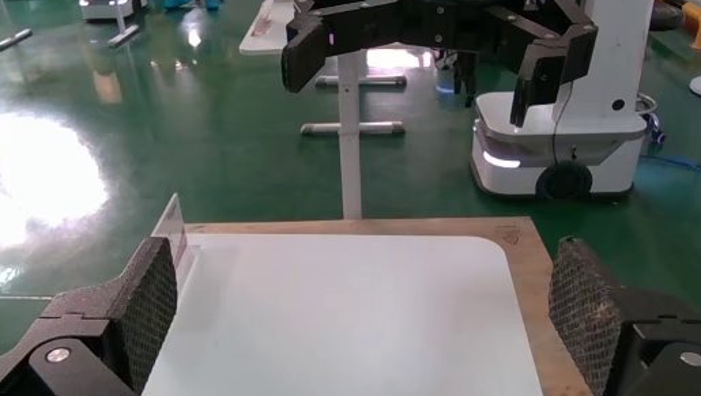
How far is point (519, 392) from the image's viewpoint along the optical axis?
28.27 inches

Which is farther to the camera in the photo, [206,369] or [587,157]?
[587,157]

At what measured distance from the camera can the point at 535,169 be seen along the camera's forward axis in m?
2.42

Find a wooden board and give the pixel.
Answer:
(539, 304)

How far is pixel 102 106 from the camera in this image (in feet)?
12.09

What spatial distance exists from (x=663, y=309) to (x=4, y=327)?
231.2 cm

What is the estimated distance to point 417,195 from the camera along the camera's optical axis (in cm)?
268.7

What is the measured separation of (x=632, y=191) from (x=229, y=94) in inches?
97.65

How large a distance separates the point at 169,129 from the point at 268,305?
9.197ft

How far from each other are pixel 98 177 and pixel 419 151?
1.63 m

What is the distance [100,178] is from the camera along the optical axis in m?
2.91

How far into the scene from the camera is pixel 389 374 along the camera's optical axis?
0.73 m

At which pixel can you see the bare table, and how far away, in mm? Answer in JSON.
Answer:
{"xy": [350, 358], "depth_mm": 756}

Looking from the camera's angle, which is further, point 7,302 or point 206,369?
point 7,302

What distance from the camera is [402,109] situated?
11.582ft

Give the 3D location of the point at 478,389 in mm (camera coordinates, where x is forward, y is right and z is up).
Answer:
(719, 156, -235)

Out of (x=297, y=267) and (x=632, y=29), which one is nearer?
(x=297, y=267)

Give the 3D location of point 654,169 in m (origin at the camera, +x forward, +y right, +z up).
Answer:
(2.797, 1.404, 0.130)

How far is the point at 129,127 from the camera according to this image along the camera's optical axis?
3.43 m
